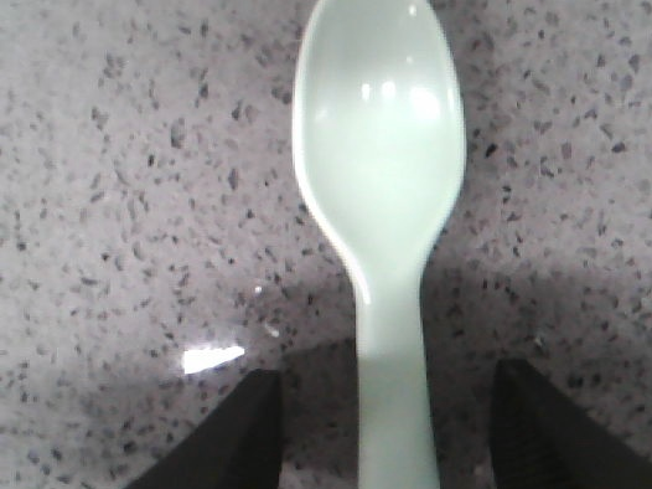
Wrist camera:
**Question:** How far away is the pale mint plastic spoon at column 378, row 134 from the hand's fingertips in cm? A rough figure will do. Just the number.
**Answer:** 5

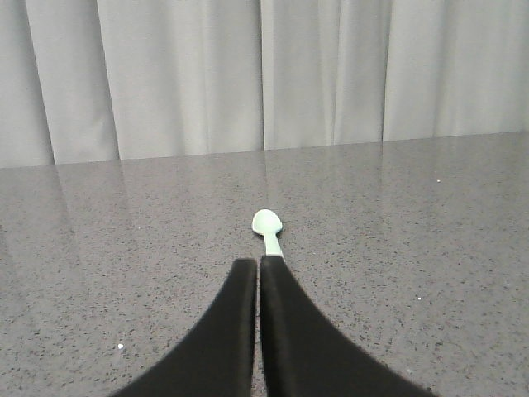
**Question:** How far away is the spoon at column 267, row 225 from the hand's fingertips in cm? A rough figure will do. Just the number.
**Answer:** 32

